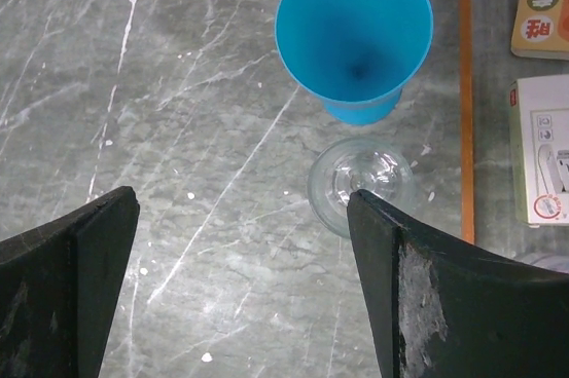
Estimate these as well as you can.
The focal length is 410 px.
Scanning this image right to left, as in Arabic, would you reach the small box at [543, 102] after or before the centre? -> before
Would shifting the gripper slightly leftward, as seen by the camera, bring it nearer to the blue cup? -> no
